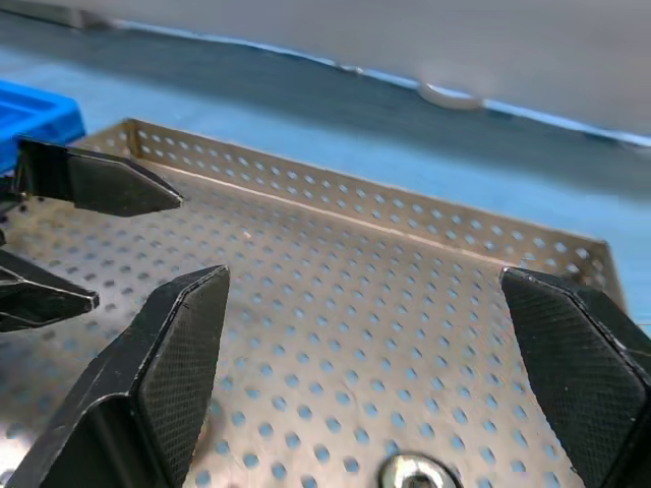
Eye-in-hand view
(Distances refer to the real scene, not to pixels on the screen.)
- Distance (pixel (x=276, y=432), pixel (x=257, y=246)): 13.7 centimeters
- pixel (x=431, y=290) farther than pixel (x=276, y=432) by: 8.2 centimeters
- pixel (x=141, y=379) depth from viewpoint: 6.0 centimeters
- pixel (x=257, y=246) depth value: 29.2 centimeters
- camera-to-pixel (x=454, y=101) distance: 53.0 centimeters
- pixel (x=454, y=101)–pixel (x=113, y=246) distance: 45.4 centimeters
- distance from camera to pixel (x=201, y=119): 44.2 centimeters
